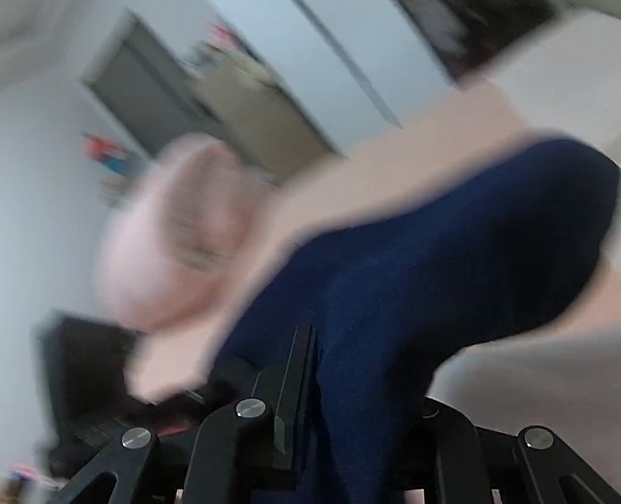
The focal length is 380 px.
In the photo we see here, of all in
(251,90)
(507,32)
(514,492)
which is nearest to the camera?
(514,492)

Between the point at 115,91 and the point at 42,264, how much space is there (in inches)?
62.26

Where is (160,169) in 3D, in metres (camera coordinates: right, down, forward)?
(-0.536, -0.285, 1.234)

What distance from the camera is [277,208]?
4.545ft

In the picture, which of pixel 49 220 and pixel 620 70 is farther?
pixel 49 220

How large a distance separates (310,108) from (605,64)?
1726 millimetres

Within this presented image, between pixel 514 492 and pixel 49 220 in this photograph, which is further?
pixel 49 220

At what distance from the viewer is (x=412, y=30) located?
1621 mm

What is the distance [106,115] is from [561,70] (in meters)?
3.349

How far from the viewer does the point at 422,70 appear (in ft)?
5.720

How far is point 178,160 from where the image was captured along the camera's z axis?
127.2 cm

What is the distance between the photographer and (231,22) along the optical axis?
1.775 meters

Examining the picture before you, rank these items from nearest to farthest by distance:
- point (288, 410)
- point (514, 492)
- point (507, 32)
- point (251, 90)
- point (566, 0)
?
point (514, 492) → point (288, 410) → point (566, 0) → point (507, 32) → point (251, 90)

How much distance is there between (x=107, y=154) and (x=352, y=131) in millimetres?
2065

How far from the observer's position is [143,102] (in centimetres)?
272.8

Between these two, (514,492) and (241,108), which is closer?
(514,492)

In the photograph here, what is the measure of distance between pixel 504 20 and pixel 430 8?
1.310ft

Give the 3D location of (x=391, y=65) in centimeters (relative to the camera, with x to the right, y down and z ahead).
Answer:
(41.3, -98.6, 177.0)

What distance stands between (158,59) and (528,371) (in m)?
3.006

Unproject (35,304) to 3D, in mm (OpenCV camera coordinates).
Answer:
(-1795, 361, 1936)

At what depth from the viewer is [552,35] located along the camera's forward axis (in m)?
0.729

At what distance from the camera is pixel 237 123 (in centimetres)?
222.4

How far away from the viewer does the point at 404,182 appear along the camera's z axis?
0.886 meters
